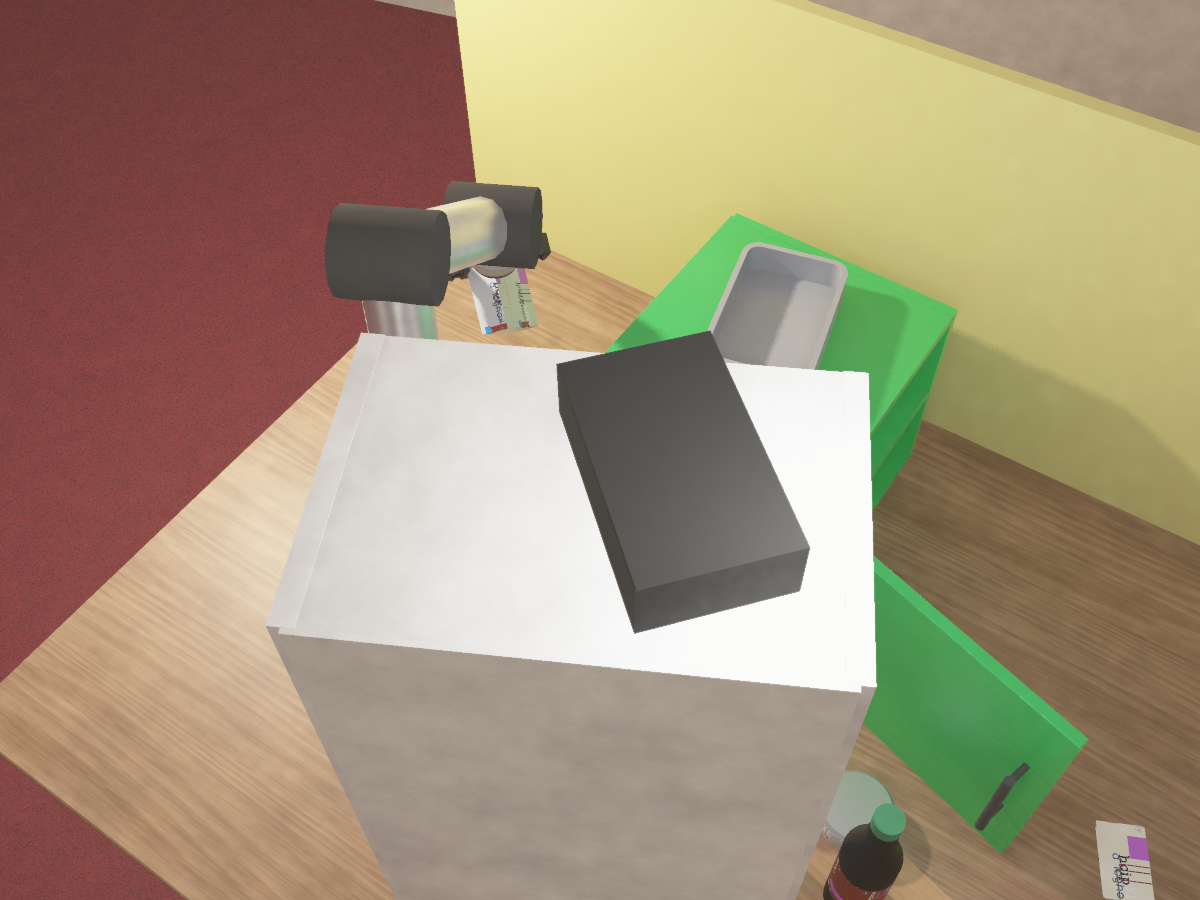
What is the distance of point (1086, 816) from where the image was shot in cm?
134.1

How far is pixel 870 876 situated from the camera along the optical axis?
1.157 meters

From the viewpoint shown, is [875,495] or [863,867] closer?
[863,867]

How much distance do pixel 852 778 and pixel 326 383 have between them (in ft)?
3.018

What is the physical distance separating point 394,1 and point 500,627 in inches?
132.35

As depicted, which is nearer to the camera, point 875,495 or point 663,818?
point 663,818

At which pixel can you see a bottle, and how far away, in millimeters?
(868,858), 1147 millimeters

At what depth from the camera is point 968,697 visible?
1.193m

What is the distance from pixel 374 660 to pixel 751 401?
0.877ft

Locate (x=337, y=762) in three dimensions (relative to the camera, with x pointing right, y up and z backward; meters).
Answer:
(-0.169, -0.202, -0.771)

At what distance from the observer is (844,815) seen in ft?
4.294

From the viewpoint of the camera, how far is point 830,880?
1.246 metres

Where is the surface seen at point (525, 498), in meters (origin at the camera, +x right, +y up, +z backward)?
(-0.042, -0.028, -0.679)

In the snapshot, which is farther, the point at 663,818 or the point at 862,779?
the point at 862,779

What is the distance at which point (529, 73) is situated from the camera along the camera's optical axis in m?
1.662

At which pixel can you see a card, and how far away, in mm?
(1123, 861), 1309 mm

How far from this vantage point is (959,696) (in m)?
1.205

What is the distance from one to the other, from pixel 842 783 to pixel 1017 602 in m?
0.360

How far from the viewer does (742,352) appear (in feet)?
4.538
